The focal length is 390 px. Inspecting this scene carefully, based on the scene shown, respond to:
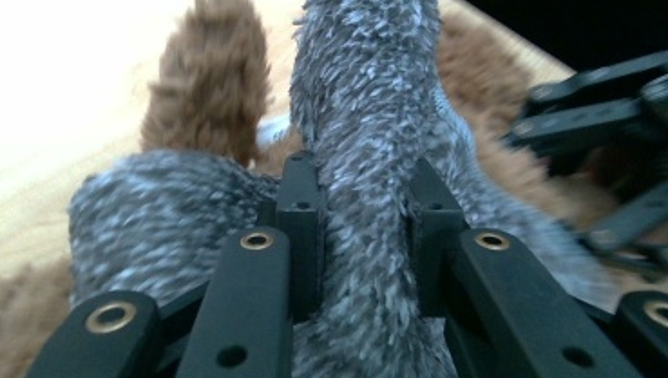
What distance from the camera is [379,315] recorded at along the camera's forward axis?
3.10 inches

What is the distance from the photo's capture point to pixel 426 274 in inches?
3.23

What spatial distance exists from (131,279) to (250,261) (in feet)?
0.130

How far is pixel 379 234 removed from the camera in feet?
0.276

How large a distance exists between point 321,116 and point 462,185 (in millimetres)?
47

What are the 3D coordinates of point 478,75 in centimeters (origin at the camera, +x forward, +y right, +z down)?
(35.6, 13.1, -10.3)

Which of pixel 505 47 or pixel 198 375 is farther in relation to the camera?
pixel 505 47

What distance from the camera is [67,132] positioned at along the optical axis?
0.744 feet

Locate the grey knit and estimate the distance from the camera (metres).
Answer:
(370, 152), 0.091 metres

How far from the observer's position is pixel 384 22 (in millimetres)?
97

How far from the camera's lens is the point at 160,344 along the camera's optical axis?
6.0 cm

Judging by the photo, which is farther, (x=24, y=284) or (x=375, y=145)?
(x=24, y=284)

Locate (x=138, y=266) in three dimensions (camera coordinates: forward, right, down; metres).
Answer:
(0.091, -0.046, 0.018)

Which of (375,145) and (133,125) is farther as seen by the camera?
(133,125)

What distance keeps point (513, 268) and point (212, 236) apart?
69 millimetres

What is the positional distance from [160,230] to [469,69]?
332 millimetres

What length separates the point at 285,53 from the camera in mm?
313

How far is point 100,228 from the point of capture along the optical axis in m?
0.096
